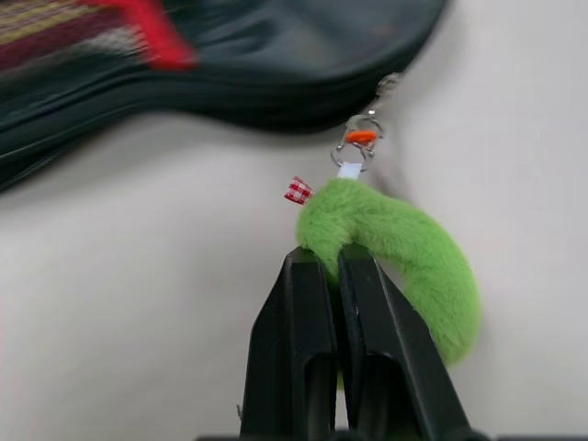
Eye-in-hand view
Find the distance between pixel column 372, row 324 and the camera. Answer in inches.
2.5

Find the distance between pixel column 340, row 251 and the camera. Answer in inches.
3.3

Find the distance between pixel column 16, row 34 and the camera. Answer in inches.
5.4

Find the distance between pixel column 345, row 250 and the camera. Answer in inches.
3.3

